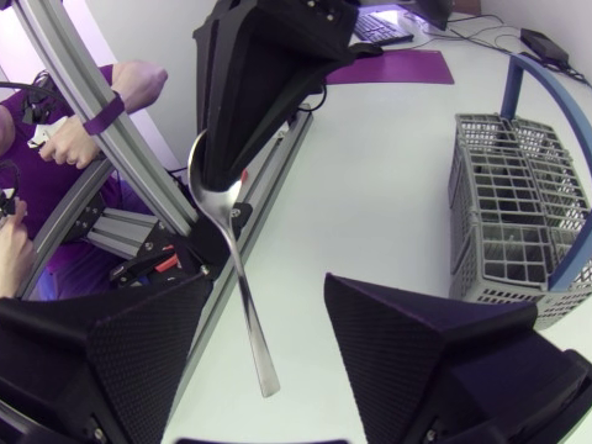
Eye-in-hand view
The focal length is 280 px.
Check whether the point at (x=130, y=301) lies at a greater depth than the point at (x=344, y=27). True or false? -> false
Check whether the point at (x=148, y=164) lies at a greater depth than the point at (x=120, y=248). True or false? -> false
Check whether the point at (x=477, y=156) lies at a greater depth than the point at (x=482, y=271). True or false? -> true
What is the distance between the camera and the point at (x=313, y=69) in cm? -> about 11.1 centimetres
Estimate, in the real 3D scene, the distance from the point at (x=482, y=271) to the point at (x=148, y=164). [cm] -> about 29.5 centimetres
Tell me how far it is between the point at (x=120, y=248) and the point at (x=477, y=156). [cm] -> about 51.9 centimetres
